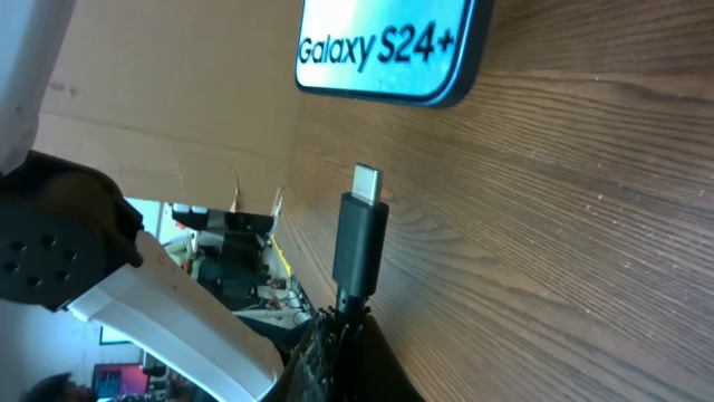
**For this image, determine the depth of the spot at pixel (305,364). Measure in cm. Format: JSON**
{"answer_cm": 6.5}

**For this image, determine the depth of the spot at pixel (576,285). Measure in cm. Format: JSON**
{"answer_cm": 25.9}

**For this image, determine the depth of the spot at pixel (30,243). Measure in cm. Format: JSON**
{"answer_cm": 20.2}

